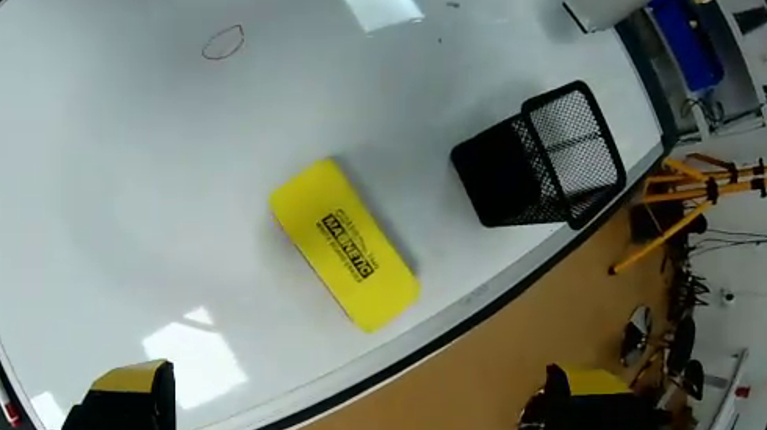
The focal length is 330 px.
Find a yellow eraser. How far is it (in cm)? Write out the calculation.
Location: (318, 210)
Opposite edges: (295, 175), (393, 317)
Apparent size = √((393 − 295)² + (317 − 175)²) = 173 px
Physical size ≈ 10.9 cm
Distance = focal length × physical size ÷ apparent size = 330 × 10.9 ÷ 173 = 20.8 cm
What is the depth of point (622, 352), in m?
1.305
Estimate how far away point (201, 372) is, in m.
0.202
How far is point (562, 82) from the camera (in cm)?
28.6
